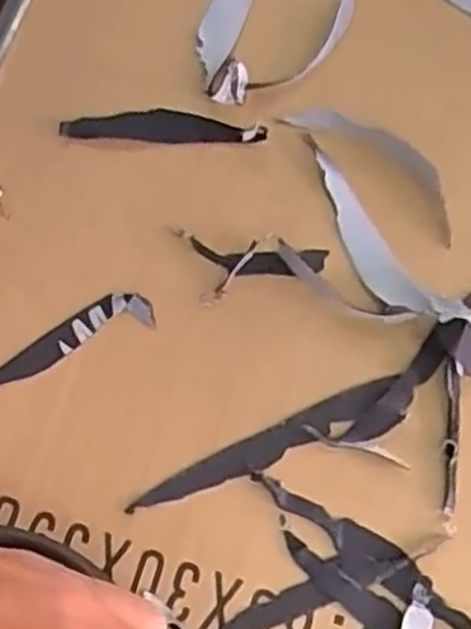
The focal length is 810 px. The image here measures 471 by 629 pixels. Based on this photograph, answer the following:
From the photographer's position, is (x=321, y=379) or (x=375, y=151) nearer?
(x=321, y=379)

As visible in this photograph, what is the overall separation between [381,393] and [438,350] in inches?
1.03

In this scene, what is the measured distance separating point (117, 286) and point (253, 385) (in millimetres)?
62

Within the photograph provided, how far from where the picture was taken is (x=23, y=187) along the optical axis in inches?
12.09

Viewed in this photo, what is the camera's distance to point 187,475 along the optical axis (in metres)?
0.282

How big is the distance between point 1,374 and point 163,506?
0.073m

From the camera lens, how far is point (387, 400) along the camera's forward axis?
0.298 meters

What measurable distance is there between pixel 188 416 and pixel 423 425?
0.084 m

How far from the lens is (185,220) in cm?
31.2

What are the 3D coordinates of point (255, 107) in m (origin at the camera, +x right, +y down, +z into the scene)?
(0.007, -0.084, 0.331)

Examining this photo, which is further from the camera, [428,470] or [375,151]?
[375,151]

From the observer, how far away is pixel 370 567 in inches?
11.04

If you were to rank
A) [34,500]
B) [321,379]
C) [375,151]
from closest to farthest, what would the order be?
[34,500], [321,379], [375,151]

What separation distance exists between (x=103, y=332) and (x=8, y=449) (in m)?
0.054

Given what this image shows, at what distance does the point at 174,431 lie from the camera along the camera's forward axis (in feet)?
0.936

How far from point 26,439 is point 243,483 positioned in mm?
77

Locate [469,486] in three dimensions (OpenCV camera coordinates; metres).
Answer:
(0.080, 0.059, 0.294)

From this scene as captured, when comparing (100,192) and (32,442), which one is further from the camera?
(100,192)

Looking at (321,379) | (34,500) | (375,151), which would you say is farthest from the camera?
(375,151)

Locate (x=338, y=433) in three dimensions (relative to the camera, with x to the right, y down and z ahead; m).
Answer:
(0.036, 0.042, 0.295)

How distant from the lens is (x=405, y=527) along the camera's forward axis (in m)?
0.286

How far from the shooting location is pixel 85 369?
0.288 metres

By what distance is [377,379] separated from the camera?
303mm
